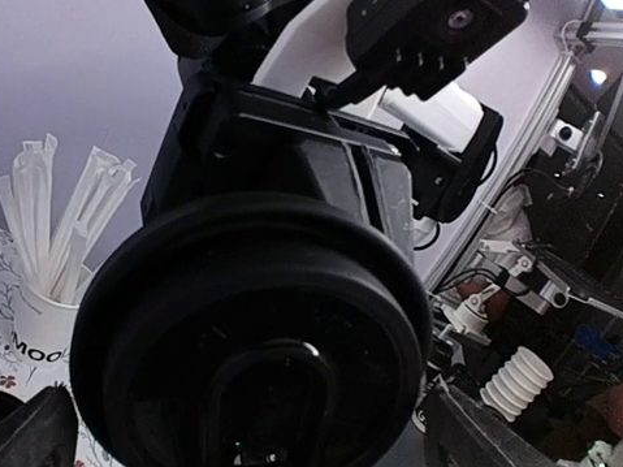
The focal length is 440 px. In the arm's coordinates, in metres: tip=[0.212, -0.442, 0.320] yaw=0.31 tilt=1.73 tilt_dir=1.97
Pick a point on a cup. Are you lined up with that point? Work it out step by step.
Cup: pixel (42, 321)
Where the gripper would land if it went straight down: (250, 415)
Gap right in the image ~ -0.111 m
Gap up in the image ~ 0.271 m
Image right, in the arm's axes = (cos(yaw), sin(yaw)) = (cos(0.31), sin(0.31)) = (0.952, 0.305)
Image up, in the arm's axes = (-sin(yaw), cos(yaw)) = (-0.305, 0.952)
Move = gap right * image right + gap up * image up = -0.111 * (0.952, 0.305) + 0.271 * (-0.305, 0.952) = (-0.188, 0.224) m
Target = tip + move = (0.212, -0.442) + (-0.188, 0.224) = (0.024, -0.218) m
Distance to move = sqrt((-0.188)**2 + 0.224**2) = 0.292 m
Lined up (within 0.02 m)? 0.292 >= 0.02, so no
